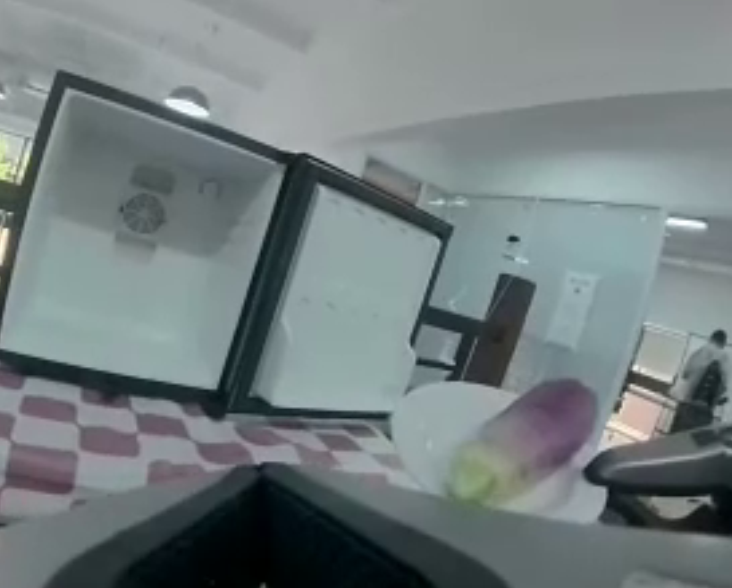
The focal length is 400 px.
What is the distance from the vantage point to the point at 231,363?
710mm

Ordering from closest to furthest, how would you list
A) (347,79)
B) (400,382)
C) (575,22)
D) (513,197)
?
1. (400,382)
2. (575,22)
3. (347,79)
4. (513,197)

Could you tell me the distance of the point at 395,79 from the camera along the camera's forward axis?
10.358ft

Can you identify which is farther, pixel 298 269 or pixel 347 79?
pixel 347 79

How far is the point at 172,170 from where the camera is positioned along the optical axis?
2.543ft

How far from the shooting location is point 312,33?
159.63 inches

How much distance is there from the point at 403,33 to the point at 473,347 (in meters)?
2.698

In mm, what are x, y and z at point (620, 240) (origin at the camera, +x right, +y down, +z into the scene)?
(2347, -459, 3638)

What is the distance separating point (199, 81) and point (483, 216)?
3792 millimetres

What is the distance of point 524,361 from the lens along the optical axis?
4.042 metres

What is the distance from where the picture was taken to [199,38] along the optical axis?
12.884 ft

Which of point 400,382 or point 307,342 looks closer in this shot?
point 307,342

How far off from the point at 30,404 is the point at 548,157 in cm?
363.1

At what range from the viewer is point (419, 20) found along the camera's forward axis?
10.001ft

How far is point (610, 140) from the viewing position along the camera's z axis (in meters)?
2.527

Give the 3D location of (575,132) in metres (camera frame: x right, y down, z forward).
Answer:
(1.388, -1.001, 2.528)

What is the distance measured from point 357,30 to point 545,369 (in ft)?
12.150

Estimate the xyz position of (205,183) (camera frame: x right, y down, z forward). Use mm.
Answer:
(-347, -247, 825)

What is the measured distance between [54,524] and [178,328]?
2.878ft

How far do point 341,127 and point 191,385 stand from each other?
335.6 centimetres

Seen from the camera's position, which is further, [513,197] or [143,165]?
[513,197]

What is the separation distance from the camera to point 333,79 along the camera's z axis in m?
3.804

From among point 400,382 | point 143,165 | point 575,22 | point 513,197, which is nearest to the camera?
point 143,165
